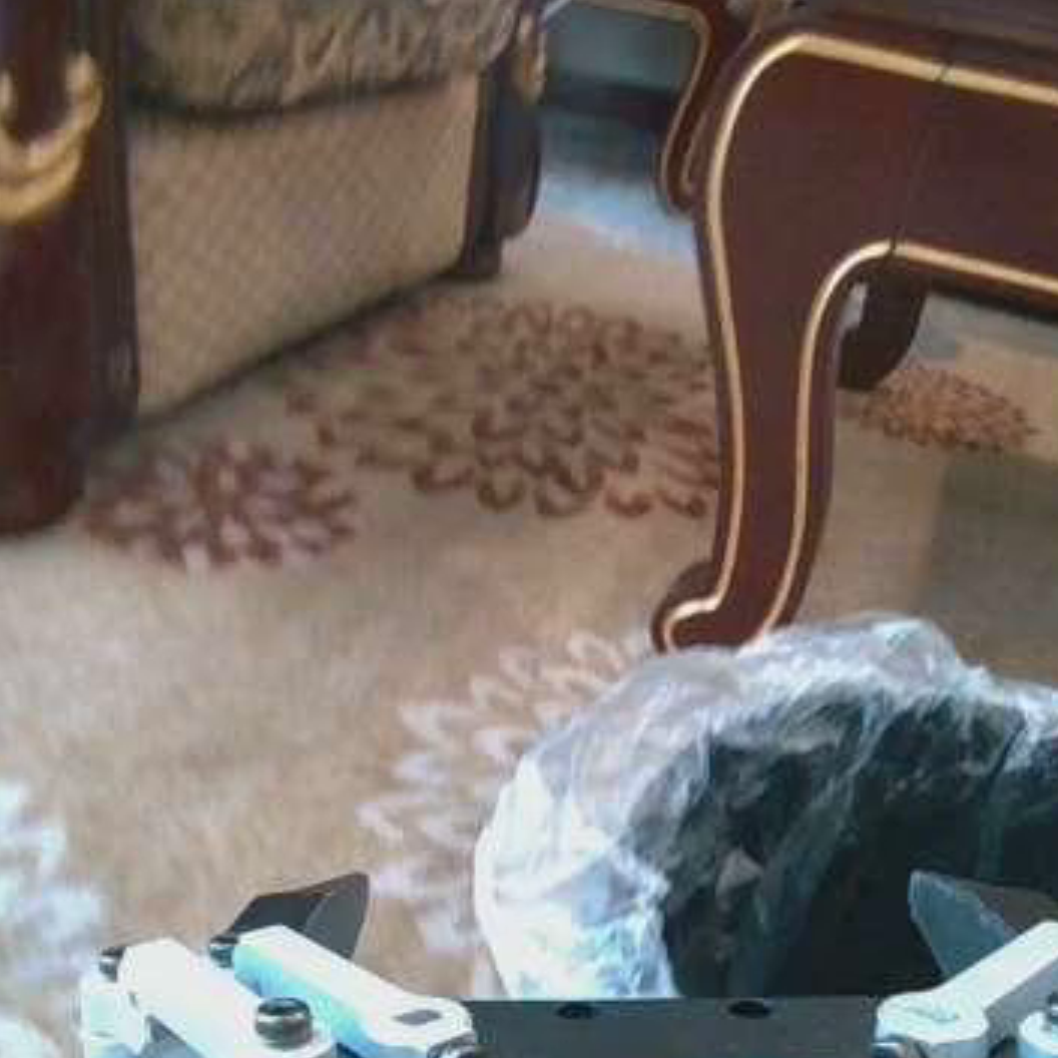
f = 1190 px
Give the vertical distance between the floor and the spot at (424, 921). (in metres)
about 0.000 m
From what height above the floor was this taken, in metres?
about 0.463 m
